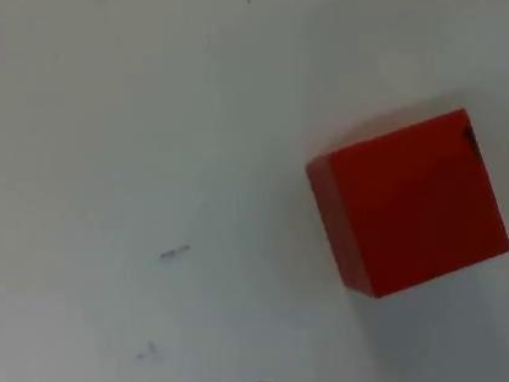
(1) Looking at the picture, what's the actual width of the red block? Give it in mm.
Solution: 61 mm
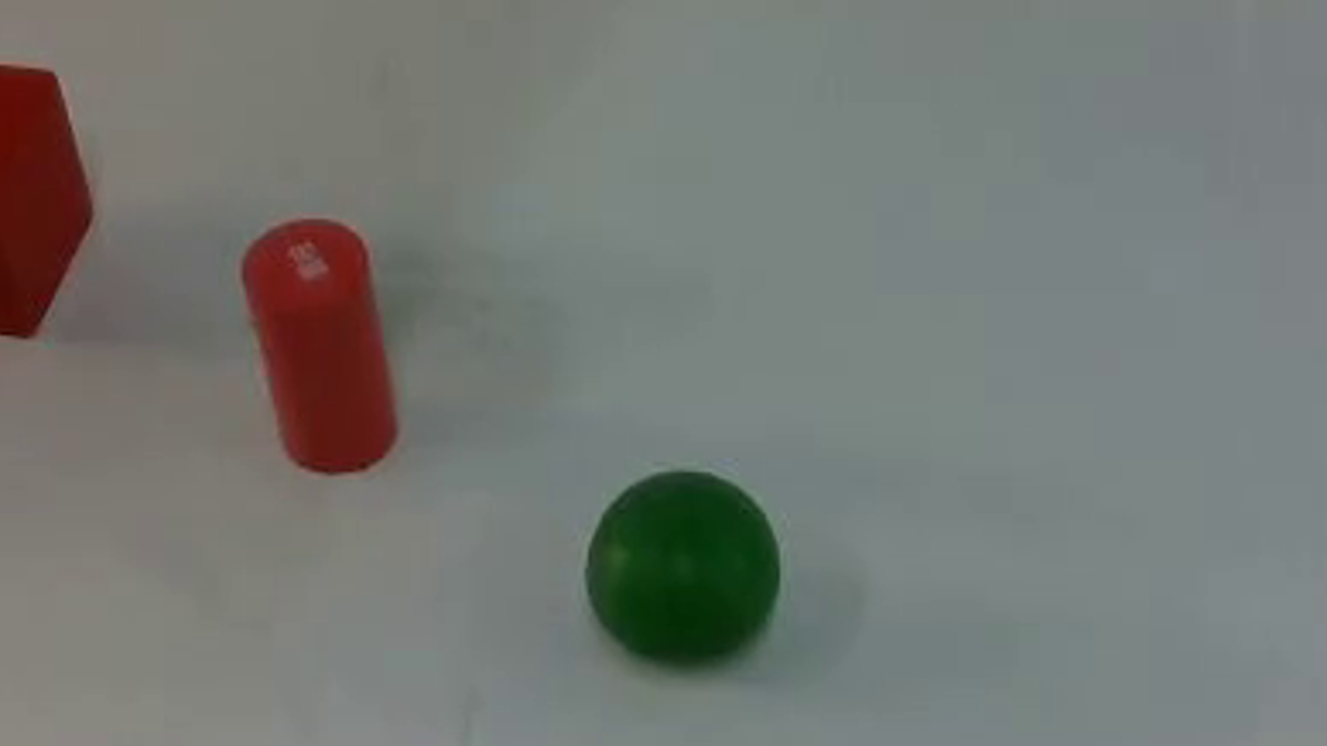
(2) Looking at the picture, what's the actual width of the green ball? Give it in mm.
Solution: 42 mm
